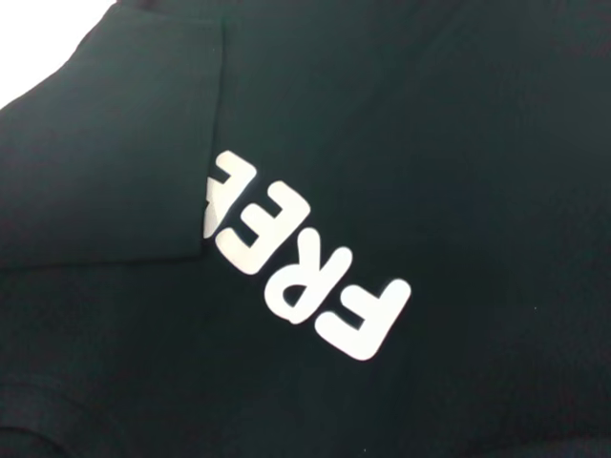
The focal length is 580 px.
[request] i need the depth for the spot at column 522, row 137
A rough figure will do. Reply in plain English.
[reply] The camera is 33 cm from the spot at column 522, row 137.
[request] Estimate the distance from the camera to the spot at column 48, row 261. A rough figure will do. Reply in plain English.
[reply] I'd estimate 34 cm.
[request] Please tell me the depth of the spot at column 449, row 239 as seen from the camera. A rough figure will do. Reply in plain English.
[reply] Looks like 31 cm.
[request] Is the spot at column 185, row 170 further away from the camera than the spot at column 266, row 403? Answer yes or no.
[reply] Yes
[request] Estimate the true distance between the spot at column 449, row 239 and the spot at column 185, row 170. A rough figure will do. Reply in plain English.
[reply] 16 cm or so.
